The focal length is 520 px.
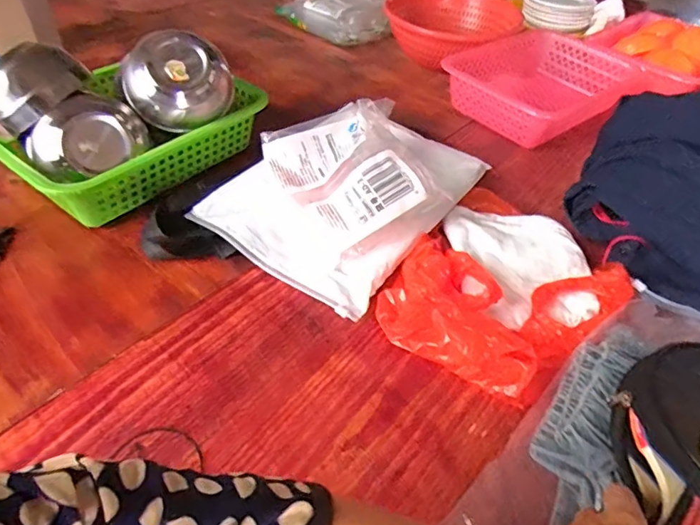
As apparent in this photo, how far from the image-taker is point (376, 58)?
100.1 centimetres

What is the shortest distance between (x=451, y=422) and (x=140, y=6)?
1144 mm

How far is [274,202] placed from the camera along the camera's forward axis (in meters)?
0.568

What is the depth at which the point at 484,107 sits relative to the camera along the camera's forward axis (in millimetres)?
786

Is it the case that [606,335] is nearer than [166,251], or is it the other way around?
[606,335]

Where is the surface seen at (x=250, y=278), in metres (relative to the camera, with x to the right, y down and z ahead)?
(-0.105, 0.017, 0.549)

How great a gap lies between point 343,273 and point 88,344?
25.2cm

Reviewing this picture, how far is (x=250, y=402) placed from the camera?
453mm

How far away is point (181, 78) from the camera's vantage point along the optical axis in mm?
587

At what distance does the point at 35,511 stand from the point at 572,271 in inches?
20.44

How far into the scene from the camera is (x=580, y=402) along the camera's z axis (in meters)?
0.421

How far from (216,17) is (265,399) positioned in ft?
3.278

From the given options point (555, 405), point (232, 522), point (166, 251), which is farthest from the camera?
point (166, 251)

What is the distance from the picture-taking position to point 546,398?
0.450m

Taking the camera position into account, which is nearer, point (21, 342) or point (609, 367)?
point (609, 367)

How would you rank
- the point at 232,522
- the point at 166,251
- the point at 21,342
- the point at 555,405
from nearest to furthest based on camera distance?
the point at 232,522 < the point at 555,405 < the point at 21,342 < the point at 166,251

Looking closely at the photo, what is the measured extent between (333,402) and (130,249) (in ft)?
0.971

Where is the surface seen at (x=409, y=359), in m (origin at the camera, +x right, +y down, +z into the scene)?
(0.057, 0.092, 0.496)

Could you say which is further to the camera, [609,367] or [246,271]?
[246,271]

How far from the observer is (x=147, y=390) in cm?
45.7

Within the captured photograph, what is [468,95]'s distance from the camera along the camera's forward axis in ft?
2.618

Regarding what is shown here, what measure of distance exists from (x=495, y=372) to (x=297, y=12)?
0.919m

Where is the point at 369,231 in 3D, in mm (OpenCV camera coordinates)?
(20, -32, 530)
